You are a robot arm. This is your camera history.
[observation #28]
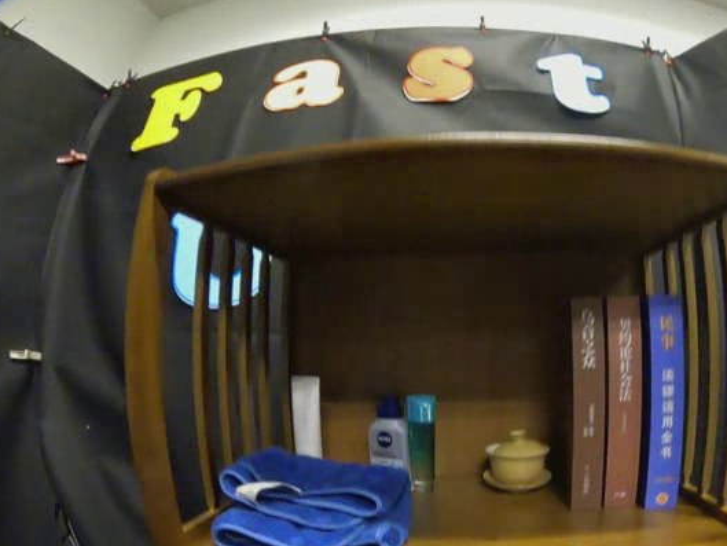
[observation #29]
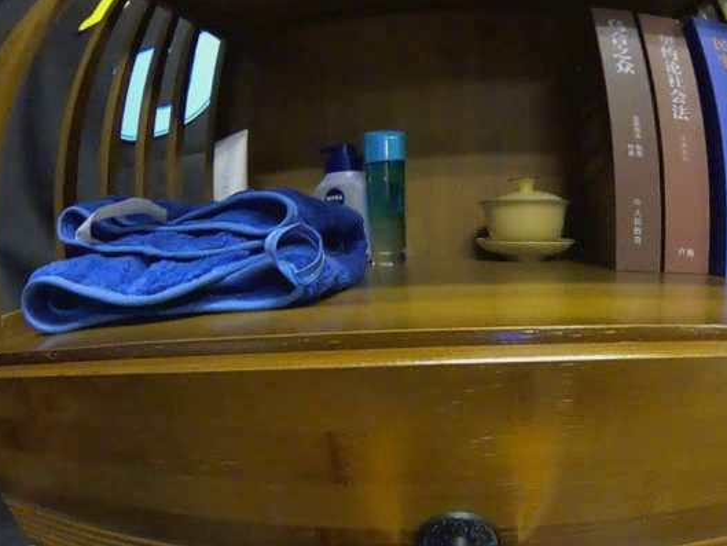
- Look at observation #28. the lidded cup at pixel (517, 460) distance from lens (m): 0.468
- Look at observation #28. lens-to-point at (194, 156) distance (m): 1.207
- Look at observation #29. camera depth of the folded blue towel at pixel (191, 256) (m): 0.210
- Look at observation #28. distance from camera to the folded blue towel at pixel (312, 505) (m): 0.352
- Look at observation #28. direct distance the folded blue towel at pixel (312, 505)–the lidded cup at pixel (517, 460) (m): 0.264
